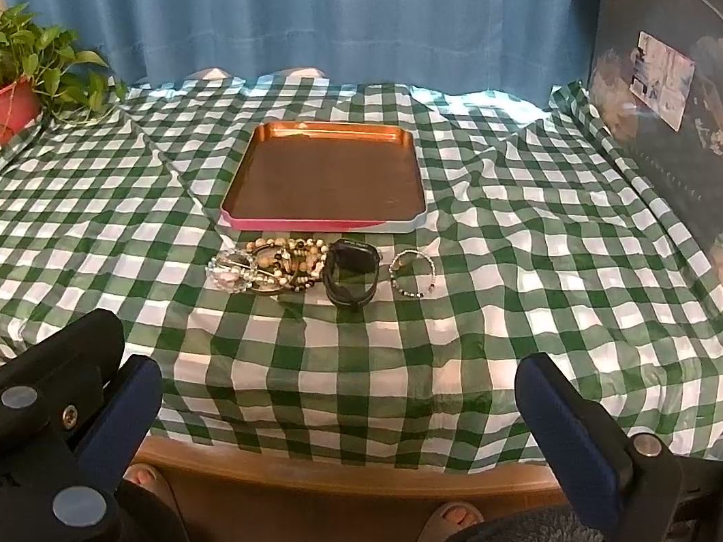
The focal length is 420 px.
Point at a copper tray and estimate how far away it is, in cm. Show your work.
Pixel: (304, 176)
Edge pixels: (235, 176), (421, 177)
Span in pixels = sqrt((421 - 235)**2 + (177 - 176)**2) = 186 px
True span ~ 26.1 cm
Depth = focal length * true span / span in pixels = 420 * 26.1 / 186 = 58.9 cm
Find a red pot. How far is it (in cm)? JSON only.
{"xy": [9, 108], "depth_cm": 60.6}
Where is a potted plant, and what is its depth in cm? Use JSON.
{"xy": [9, 68], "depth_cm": 58.9}
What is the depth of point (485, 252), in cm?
45.3
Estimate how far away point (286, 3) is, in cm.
73.5
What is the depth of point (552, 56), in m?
0.655
